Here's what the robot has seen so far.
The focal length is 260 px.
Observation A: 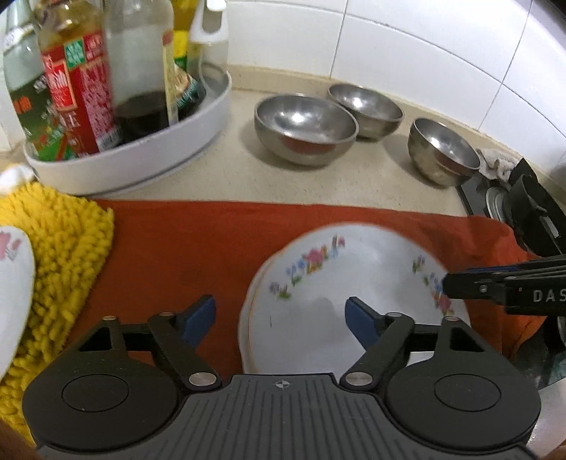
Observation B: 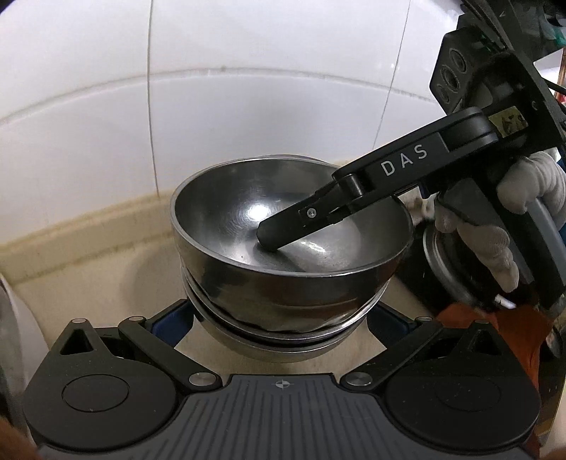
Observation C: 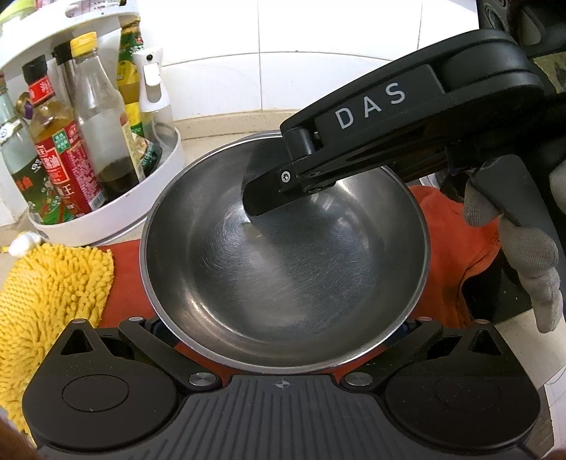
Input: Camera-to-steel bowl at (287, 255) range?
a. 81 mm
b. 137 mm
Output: b.
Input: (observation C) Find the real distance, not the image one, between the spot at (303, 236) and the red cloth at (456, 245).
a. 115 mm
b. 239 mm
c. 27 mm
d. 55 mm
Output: b.
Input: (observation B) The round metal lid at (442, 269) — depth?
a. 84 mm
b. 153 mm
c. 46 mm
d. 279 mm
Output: d.
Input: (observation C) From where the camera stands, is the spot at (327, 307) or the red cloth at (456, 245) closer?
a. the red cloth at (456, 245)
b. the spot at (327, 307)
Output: b.
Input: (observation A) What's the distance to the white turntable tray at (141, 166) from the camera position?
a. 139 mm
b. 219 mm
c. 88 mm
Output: b.
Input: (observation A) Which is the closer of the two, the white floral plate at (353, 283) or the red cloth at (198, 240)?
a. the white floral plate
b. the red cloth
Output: a.
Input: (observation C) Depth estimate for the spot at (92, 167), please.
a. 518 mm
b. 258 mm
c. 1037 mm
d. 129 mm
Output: b.
